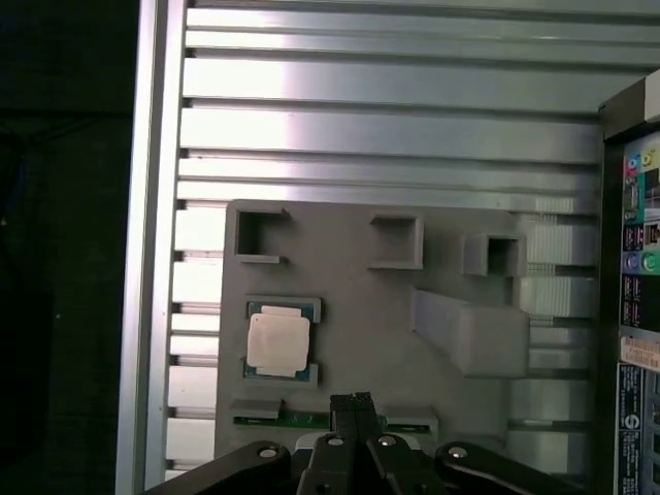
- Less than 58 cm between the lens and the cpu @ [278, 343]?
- Yep.
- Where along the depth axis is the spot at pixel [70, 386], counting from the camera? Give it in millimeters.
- It's about 1146 mm away.
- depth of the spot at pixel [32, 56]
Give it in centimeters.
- 115.8 cm, roughly.
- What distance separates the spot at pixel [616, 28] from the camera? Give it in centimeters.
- I'd estimate 31.8 cm.
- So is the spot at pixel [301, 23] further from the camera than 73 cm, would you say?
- Nope.
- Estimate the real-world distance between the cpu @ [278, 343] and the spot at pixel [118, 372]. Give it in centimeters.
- Roughly 105.8 cm in a straight line.
